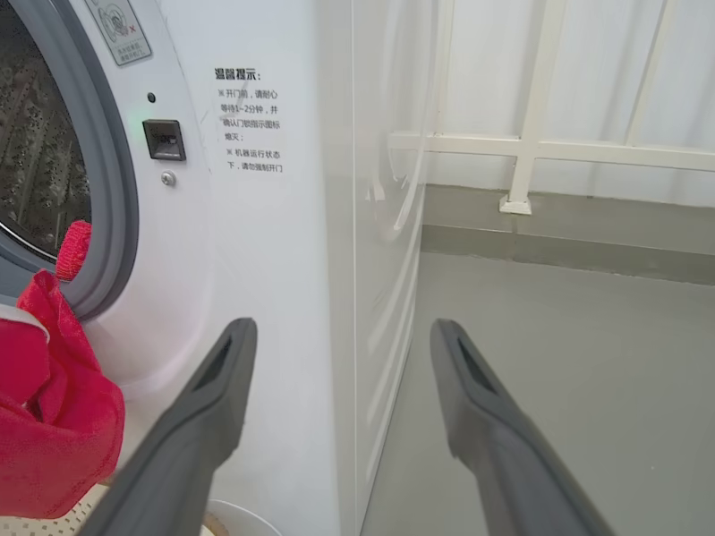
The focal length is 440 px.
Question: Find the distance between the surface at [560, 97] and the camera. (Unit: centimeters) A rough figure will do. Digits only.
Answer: 111

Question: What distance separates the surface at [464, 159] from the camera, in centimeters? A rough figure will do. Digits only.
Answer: 123

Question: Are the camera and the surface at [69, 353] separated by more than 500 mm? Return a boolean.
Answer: False

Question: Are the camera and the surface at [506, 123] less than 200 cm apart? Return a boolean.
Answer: True

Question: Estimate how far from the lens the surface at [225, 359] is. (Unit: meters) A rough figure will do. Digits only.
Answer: 0.09

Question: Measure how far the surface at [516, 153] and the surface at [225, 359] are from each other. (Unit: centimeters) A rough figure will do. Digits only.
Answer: 114

